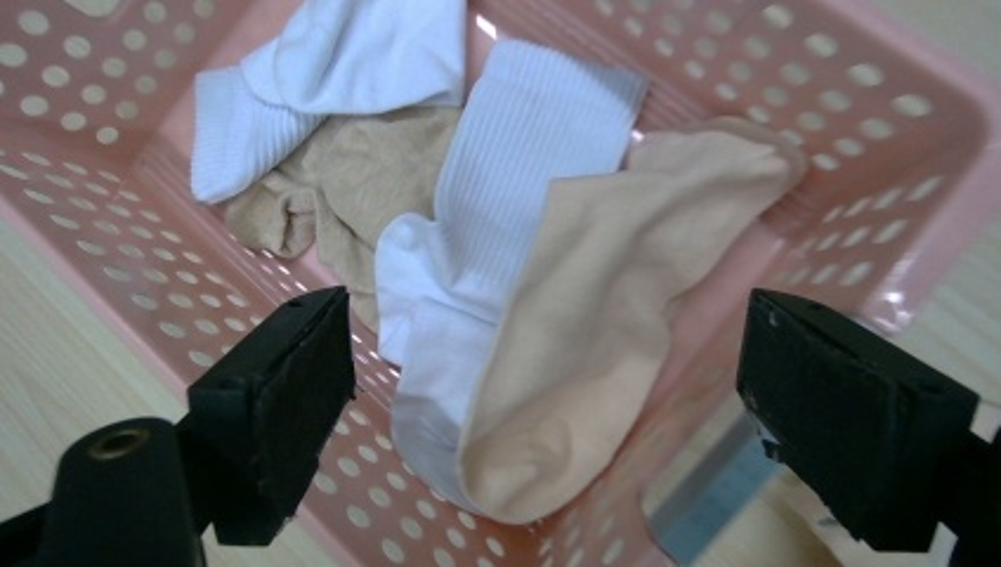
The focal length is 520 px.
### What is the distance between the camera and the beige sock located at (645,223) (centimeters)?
17.4 centimeters

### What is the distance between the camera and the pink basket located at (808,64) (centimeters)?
15.8 centimeters

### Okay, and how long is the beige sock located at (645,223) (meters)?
0.175 meters

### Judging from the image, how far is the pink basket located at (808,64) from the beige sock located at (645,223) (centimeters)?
6.8 centimeters

